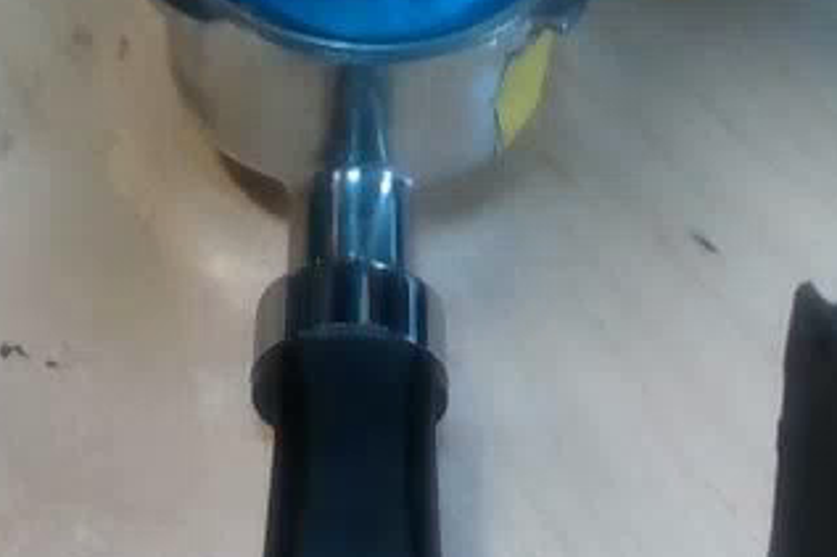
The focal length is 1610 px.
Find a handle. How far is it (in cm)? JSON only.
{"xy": [347, 397], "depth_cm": 20.0}
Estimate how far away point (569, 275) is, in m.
0.246
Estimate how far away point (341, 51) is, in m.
0.215
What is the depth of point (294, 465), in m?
0.195
